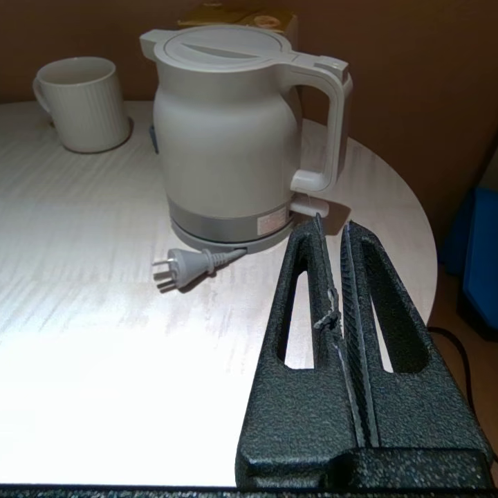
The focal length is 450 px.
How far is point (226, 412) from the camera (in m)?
0.331
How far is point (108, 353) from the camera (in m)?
0.367
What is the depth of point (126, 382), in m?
0.348
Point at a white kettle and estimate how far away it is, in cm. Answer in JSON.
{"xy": [235, 131], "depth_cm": 36.1}
